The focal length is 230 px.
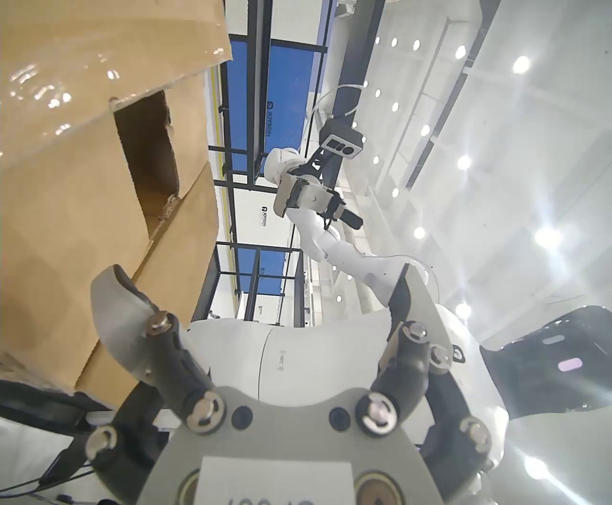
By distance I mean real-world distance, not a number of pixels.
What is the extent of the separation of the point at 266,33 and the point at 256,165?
49.9 cm

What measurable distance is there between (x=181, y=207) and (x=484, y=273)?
17.633 feet

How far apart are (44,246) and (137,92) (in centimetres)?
7.8

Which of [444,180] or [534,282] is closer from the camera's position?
[534,282]

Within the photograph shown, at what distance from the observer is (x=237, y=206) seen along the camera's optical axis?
11.164 ft

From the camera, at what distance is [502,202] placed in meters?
3.792

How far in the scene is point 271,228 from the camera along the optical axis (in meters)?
3.615

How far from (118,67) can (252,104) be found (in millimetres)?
798

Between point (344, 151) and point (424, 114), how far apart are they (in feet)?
20.128

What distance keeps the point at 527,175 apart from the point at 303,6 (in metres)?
4.119

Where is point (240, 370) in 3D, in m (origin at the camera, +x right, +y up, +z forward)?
(-0.098, -0.215, 0.428)

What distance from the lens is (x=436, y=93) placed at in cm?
460.5

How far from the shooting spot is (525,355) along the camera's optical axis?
39.8cm

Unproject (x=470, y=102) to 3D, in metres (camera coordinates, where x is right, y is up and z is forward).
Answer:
(3.380, 2.932, 4.083)

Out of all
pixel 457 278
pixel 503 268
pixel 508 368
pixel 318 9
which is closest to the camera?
pixel 508 368

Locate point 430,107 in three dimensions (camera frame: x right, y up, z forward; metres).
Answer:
(2.998, 3.244, 4.767)

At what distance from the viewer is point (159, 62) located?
11.2 cm

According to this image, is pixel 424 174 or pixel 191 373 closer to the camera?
pixel 191 373

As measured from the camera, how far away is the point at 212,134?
2735 millimetres

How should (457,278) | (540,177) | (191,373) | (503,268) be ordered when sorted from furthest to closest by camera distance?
(457,278) > (503,268) > (540,177) > (191,373)

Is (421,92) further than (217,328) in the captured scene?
Yes

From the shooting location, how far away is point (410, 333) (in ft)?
0.260

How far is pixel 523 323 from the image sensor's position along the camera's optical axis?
3.697 meters
